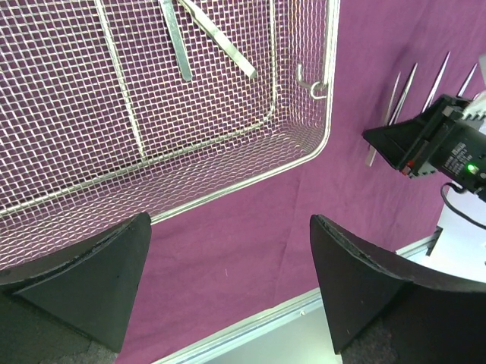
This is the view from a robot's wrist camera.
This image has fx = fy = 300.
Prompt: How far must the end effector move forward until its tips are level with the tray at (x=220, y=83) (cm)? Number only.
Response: 17.3

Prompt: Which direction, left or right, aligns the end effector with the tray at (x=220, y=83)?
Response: left

